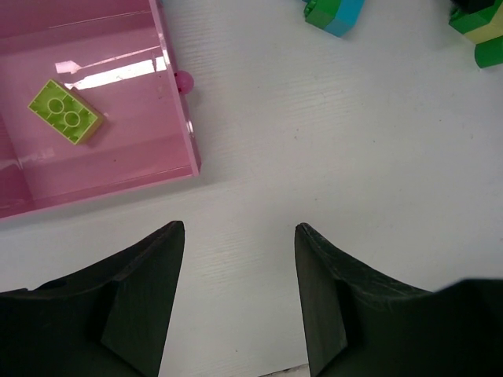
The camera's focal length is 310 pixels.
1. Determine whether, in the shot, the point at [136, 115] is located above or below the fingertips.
above
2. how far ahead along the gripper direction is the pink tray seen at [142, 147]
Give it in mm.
133 millimetres
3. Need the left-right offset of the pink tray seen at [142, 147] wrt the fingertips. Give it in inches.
left by 3.7 inches
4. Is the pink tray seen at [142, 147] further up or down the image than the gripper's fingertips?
up
